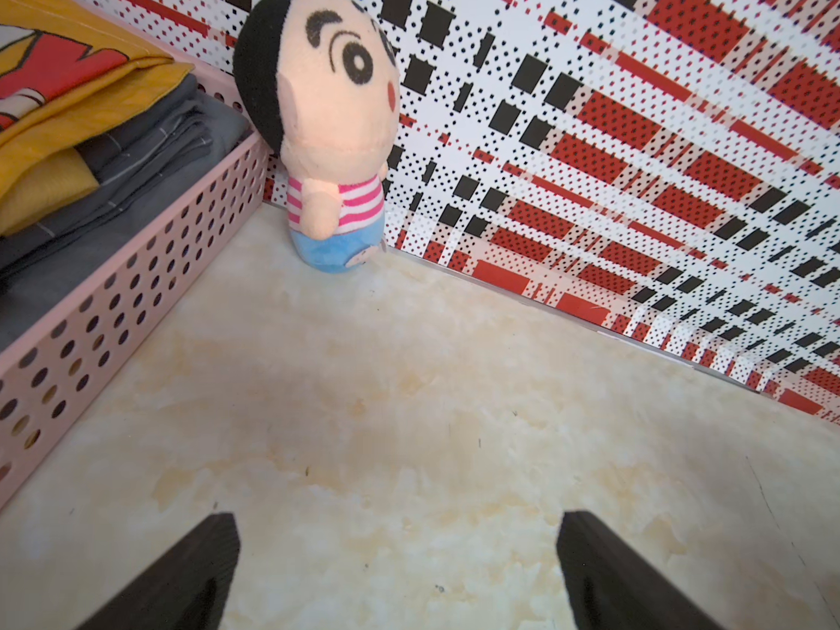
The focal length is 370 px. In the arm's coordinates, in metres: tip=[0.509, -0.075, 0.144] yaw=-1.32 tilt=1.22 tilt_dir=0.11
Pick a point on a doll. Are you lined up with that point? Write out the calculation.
Doll: pixel (313, 64)
Spot straight below the gripper: (305, 598)
Gap right in the picture ≈ -0.057 m (measured in the arm's xy plane; from this camera angle, the point appears right of the landing spot)
Gap up in the picture ≈ 0.208 m
Picture right, in the arm's axes = (cos(yaw), sin(yaw)) = (cos(-1.32), sin(-1.32)) = (0.248, -0.969)
Picture up, in the arm's axes = (-sin(yaw), cos(yaw)) = (0.969, 0.248)
Move = gap right × picture right + gap up × picture up = -0.057 × (0.248, -0.969) + 0.208 × (0.969, 0.248) = (0.187, 0.107) m
Target = tip + move = (0.509, -0.075) + (0.187, 0.107) = (0.696, 0.032) m
Distance to move = √(0.187² + 0.107²) = 0.215 m
Lined up (within 0.02 m)? 0.215 ≥ 0.02, so no
